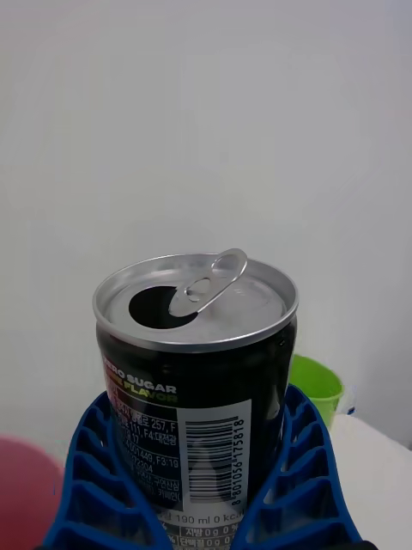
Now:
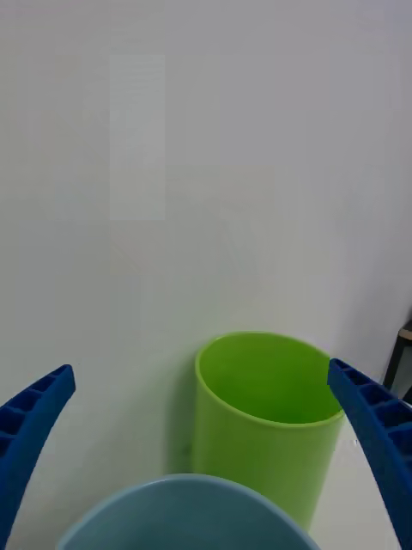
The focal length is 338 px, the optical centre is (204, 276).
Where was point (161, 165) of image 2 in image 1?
[229, 221]
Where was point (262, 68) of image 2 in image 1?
[299, 168]
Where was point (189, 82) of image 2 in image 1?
[252, 175]
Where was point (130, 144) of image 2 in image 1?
[213, 207]
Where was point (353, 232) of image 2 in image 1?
[370, 289]
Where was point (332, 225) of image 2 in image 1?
[350, 280]
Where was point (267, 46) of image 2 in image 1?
[303, 156]
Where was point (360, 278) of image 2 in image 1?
[378, 331]
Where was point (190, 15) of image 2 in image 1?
[256, 140]
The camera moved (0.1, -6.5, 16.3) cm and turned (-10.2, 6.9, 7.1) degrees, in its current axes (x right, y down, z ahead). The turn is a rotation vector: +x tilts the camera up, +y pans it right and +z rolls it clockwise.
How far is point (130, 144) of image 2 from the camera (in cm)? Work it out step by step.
Same point in image 1: (213, 207)
Lens distortion: small
Without the rotation = (213, 207) rotated by (10.2, -6.9, -7.1) degrees = (159, 143)
Shift in x = 159 - 130 = 29 px
Pixels from centre = 159 - 204 = -45 px
Depth = (focal length · move right - pixels from centre · move ahead) / shift = (338 · 0.1 - (-45) · 16.3) / 29 = (33.8 - (-733.5)) / 29 = 767.3 / 29 = 26.5 cm
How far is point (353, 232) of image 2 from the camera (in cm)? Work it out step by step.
Same point in image 1: (370, 289)
Lens distortion: small
Without the rotation = (370, 289) rotated by (10.2, -6.9, -7.1) degrees = (321, 212)
Shift in x = 321 - 353 = -32 px
Pixels from centre = 321 - 204 = 117 px
Depth = (focal length · move right - pixels from centre · move ahead) / shift = (338 · 0.1 - 117 · 16.3) / (-32) = (33.8 - 1907.1) / (-32) = -1873.3 / (-32) = 58.5 cm
